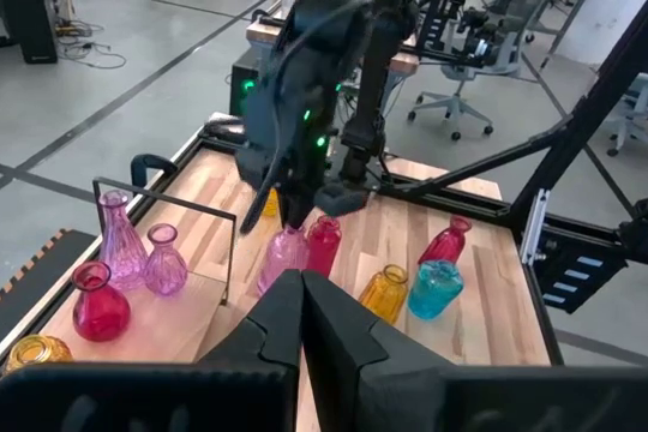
the red vase at (102, 307) depth (from camera)	46.3 centimeters
width of the red vase at (102, 307) in scene	5.8 centimeters
